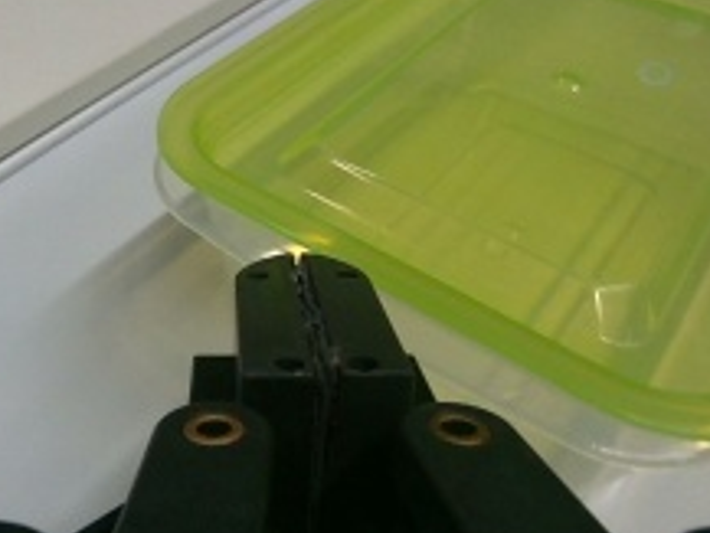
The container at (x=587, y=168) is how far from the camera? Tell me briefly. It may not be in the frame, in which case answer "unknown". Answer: That's 215 mm.
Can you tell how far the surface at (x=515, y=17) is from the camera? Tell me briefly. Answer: Depth: 258 mm.
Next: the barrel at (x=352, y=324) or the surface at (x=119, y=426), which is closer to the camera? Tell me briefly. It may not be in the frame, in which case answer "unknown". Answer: unknown
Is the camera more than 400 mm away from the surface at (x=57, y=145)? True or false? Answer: false
